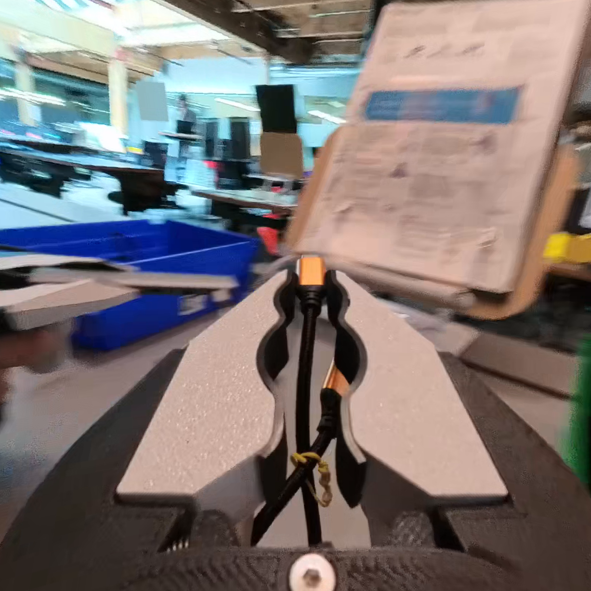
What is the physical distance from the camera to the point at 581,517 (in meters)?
0.057

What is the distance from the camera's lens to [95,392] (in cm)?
36.9

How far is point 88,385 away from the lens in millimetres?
381

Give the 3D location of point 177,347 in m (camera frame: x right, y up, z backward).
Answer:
(-0.141, -0.066, -0.475)

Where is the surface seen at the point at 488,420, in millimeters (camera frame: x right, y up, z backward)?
(38, -25, -74)

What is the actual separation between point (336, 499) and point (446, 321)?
38.9cm

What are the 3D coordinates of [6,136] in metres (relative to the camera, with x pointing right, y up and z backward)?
(-2.839, 1.542, -4.035)

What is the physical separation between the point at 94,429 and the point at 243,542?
0.125m

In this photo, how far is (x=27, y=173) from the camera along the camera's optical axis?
4323 mm

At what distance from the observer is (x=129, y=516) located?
6.0 centimetres

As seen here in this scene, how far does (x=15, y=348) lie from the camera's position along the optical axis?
0.234 m

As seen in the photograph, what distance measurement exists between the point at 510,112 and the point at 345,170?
0.223 metres

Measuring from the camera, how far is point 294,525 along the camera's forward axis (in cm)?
25.2

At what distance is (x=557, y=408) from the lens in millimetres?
429

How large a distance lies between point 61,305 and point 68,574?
20.5 centimetres

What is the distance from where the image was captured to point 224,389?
83mm
